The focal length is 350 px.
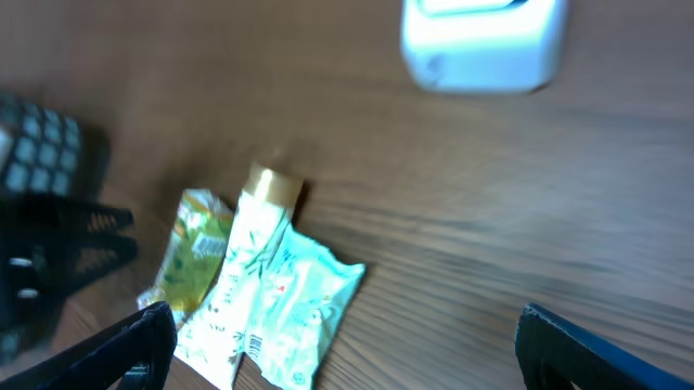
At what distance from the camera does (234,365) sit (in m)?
0.318

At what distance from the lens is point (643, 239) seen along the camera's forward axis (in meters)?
0.200

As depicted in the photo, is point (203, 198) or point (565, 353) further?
point (203, 198)

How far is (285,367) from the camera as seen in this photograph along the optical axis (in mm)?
277

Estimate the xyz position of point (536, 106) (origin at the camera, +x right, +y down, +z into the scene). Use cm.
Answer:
(13.2, -6.0, 24.0)

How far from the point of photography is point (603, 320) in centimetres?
20.2

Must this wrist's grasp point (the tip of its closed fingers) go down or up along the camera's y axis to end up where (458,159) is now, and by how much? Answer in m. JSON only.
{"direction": "up", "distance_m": 0.060}

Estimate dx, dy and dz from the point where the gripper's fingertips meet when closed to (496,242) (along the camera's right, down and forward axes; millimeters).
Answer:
(103, -2, 143)

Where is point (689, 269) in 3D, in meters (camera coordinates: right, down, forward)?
(0.186, 0.041, 0.188)

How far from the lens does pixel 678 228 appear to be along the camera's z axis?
0.193 m

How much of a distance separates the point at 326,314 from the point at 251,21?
33.6 cm

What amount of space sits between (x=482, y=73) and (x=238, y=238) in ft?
0.739

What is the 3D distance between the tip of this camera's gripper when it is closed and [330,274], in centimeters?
17.3

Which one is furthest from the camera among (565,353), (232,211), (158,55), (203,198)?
(158,55)

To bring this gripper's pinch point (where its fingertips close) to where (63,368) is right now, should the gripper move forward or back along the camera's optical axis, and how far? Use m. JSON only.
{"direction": "back", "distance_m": 0.034}

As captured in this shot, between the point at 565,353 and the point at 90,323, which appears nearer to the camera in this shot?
the point at 565,353

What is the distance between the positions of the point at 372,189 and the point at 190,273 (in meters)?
0.195

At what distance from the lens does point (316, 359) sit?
0.269m

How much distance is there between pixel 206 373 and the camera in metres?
0.325

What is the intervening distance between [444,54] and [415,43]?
0.068 feet

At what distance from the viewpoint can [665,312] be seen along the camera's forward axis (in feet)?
0.624

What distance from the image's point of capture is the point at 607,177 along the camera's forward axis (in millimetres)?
213

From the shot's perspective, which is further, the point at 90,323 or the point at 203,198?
the point at 90,323

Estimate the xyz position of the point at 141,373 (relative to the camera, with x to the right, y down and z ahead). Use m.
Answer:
(-0.048, 0.042, 0.082)

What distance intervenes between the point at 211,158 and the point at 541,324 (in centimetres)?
37.5

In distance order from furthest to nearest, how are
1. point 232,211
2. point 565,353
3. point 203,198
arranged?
point 232,211
point 203,198
point 565,353
